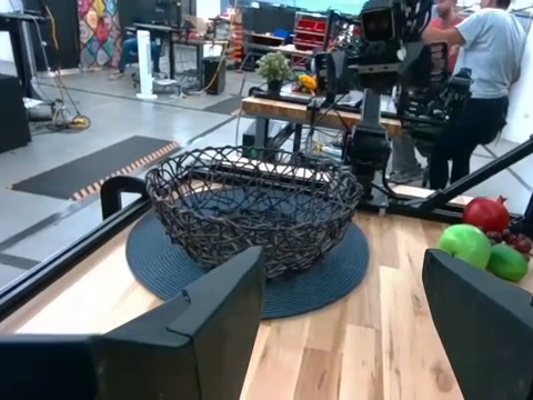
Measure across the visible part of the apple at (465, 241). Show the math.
Physical span ≈ 7.2 cm
Opposite edges: (444, 231), (489, 253)
Apparent span = √((489 - 444)² + (253 - 231)²) = 50 px
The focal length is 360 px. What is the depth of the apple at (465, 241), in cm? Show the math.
Depth = focal length · physical span / apparent span = 360 · 7.2 / 50 = 51.8 cm
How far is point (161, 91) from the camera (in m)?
5.29
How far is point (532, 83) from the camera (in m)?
4.67
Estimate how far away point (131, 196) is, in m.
0.65
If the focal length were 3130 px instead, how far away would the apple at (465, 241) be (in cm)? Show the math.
Depth = focal length · physical span / apparent span = 3130 · 7.2 / 50 = 450.7 cm
